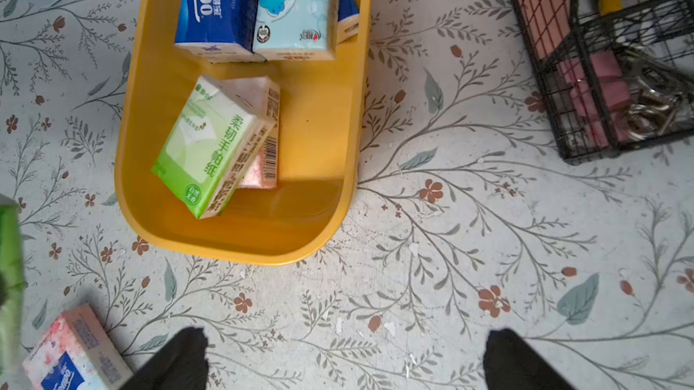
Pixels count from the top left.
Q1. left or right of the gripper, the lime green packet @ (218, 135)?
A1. Left, that's it.

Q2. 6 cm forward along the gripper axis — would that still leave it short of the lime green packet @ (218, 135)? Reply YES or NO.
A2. YES

